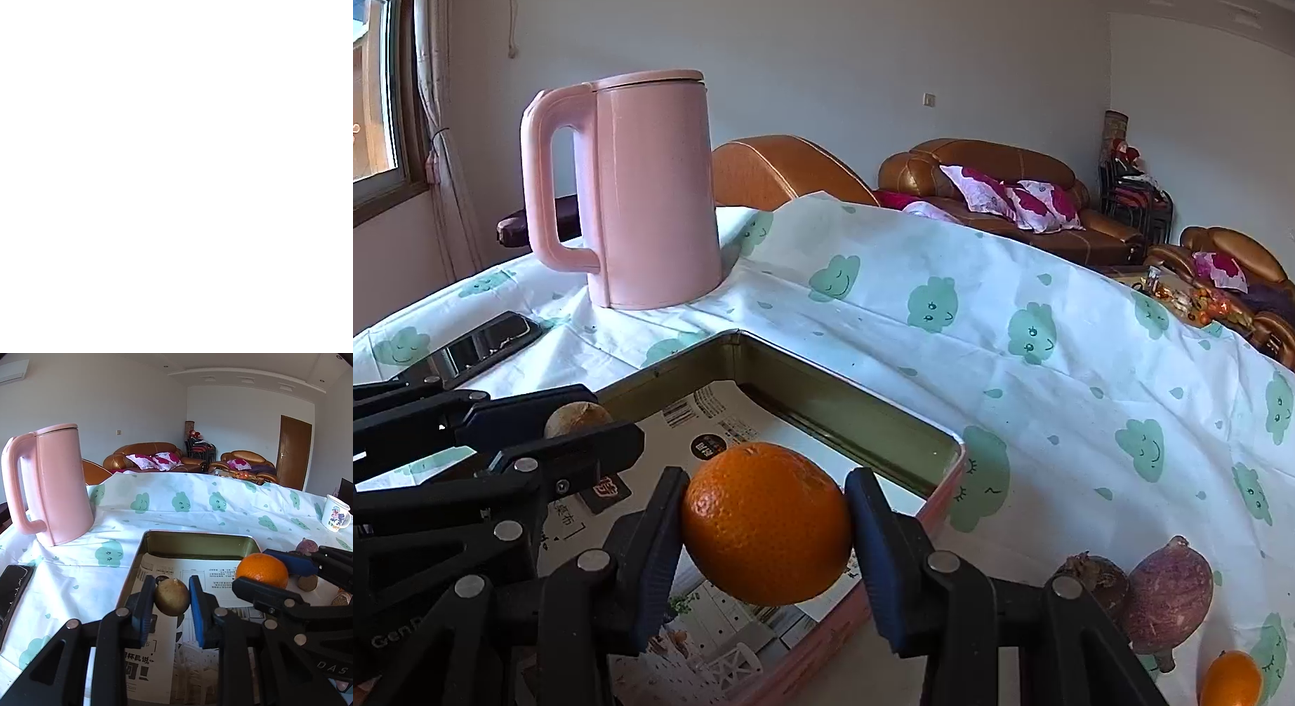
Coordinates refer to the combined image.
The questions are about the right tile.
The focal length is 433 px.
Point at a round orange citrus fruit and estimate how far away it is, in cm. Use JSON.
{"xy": [768, 523], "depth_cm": 9.2}
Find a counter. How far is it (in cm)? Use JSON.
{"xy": [1076, 377], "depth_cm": 27.7}
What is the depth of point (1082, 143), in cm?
279.9
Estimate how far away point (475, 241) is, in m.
1.669
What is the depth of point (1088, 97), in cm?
257.3
